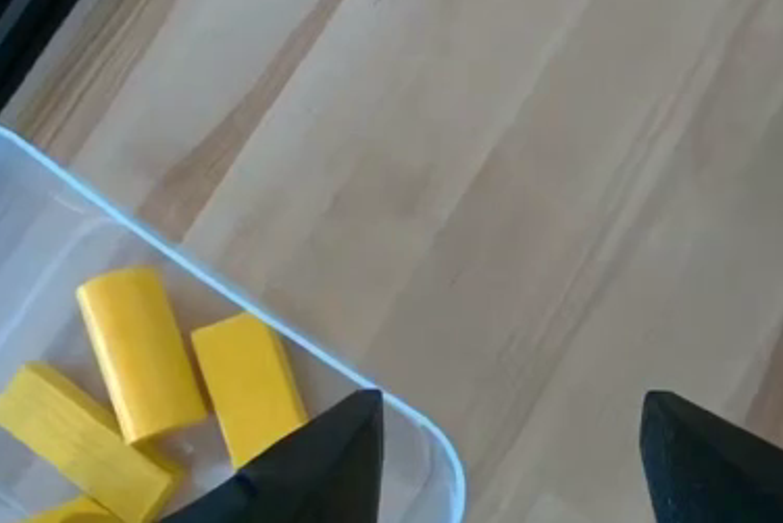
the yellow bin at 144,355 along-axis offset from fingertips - 12.7 cm.
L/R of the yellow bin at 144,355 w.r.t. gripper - Left.
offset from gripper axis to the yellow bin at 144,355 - Left: 12.6 cm, down: 4.4 cm.
